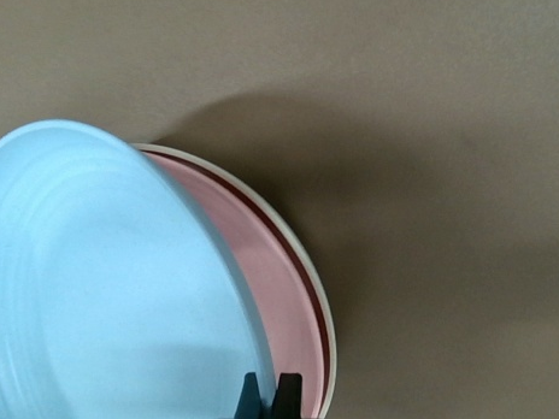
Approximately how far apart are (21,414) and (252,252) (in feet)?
0.48

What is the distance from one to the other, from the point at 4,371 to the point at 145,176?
5.42 inches

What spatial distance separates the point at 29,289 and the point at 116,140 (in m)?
0.11

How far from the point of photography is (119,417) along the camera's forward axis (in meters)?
0.22

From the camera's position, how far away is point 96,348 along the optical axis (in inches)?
8.61

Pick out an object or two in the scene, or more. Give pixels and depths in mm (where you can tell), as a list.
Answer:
- beige plate (333,326)
- blue plate (98,313): 214 mm
- pink plate (278,287): 203 mm

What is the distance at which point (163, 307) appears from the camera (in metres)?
0.20

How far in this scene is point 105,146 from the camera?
17.8 centimetres

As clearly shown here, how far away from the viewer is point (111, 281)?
0.21m

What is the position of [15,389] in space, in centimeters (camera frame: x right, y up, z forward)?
(-13.2, -9.0, 23.4)

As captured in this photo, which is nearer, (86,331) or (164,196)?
(164,196)

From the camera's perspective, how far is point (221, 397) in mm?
191

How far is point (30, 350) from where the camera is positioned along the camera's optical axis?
0.23 metres

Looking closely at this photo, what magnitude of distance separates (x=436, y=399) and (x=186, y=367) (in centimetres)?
12.3

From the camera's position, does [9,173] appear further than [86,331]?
No

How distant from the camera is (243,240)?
20.3 centimetres

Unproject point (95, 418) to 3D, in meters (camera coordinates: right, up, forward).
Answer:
(-0.089, -0.102, 0.226)
